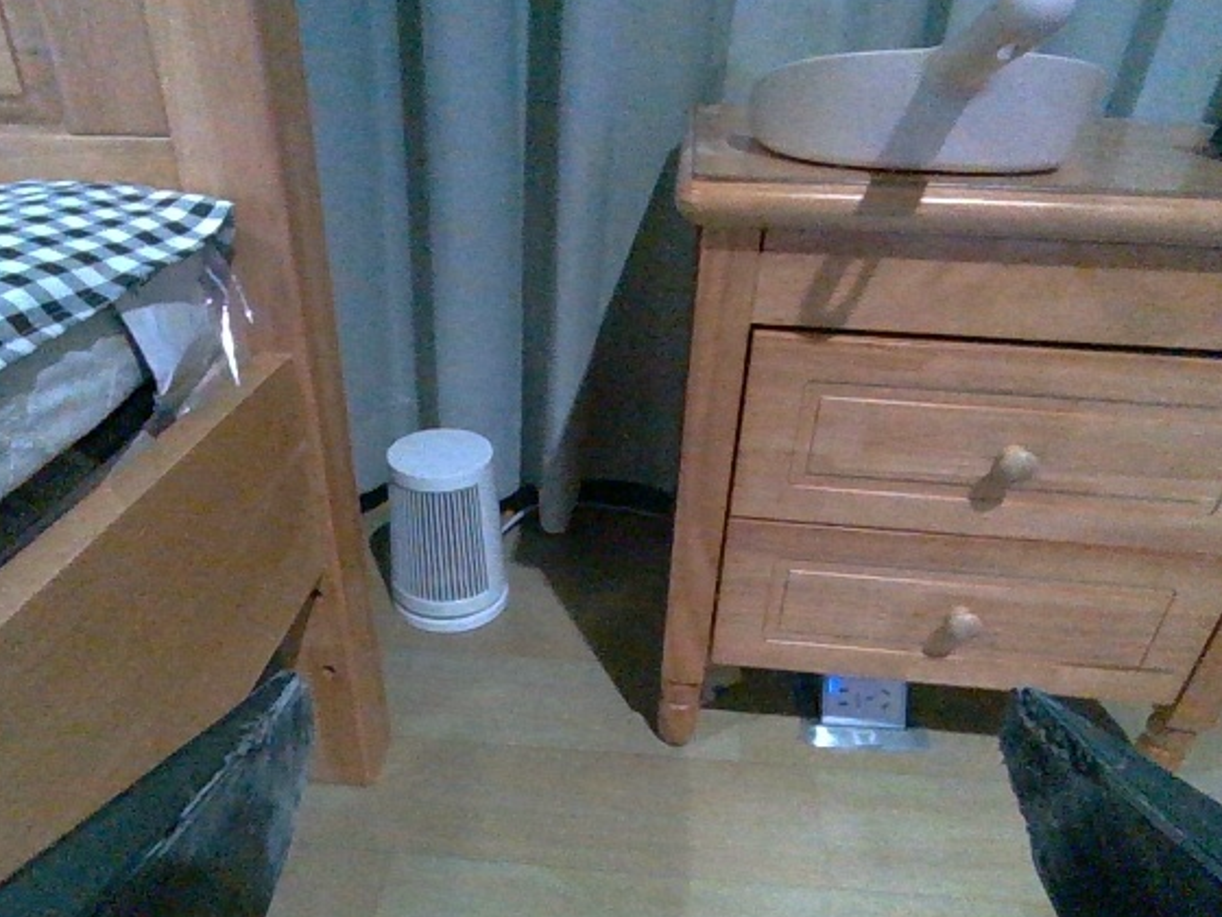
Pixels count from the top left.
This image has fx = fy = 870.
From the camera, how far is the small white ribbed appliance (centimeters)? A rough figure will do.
Relative to the camera, the small white ribbed appliance sits at a depth of 92 cm.
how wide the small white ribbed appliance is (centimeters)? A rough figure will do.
To fit around the small white ribbed appliance, the fingers should spread 12 cm.
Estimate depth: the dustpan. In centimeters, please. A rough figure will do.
The dustpan has a depth from the camera of 52 cm.
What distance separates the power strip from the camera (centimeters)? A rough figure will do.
From the lens, the power strip is about 82 cm away.
